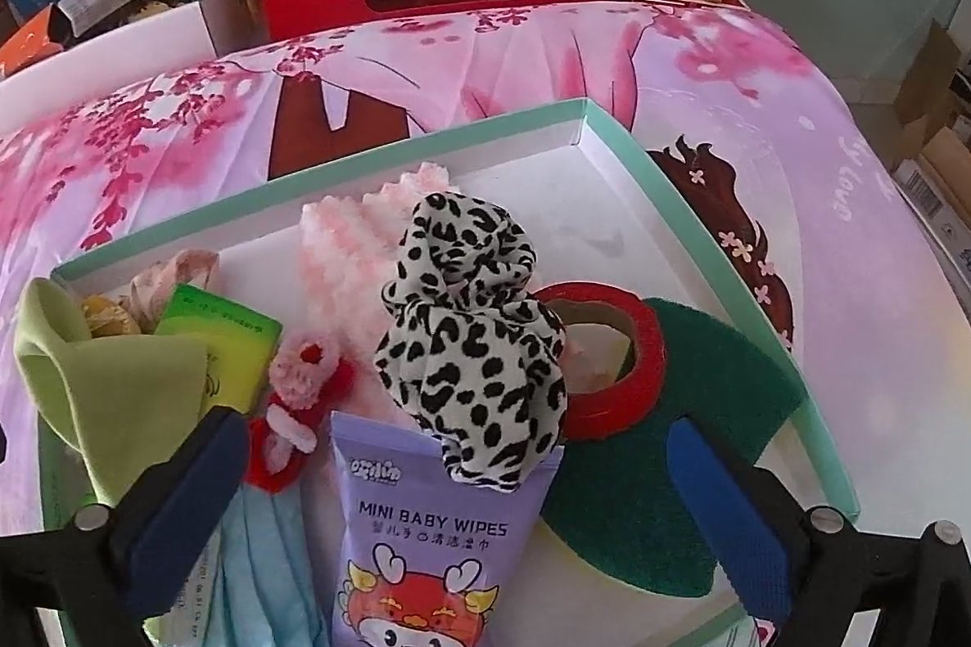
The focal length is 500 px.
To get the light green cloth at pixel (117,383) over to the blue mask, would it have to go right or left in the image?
right

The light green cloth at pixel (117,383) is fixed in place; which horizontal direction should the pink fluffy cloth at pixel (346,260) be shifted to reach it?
left

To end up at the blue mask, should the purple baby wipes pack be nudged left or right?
left

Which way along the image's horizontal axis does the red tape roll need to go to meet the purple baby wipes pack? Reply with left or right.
left

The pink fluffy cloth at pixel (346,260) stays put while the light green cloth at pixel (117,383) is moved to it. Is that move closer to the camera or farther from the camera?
farther

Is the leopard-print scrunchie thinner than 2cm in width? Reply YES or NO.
NO

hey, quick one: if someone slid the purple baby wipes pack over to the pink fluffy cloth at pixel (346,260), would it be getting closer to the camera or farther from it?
farther

